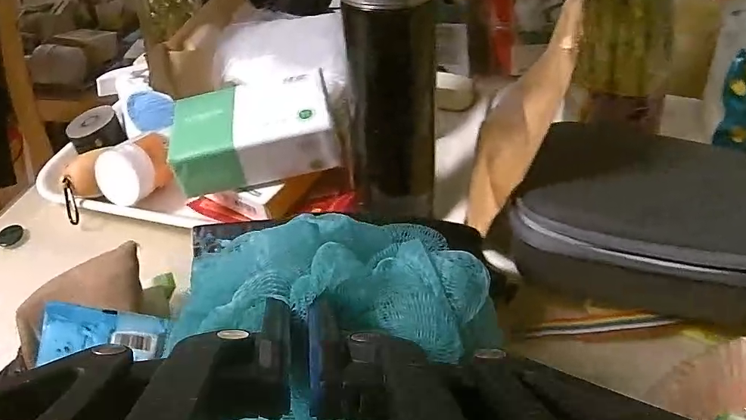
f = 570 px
- max dimension of the cardboard box located at (244, 136): 13.2 centimeters
- the white tray located at (168, 204) camera distance: 51.1 centimeters
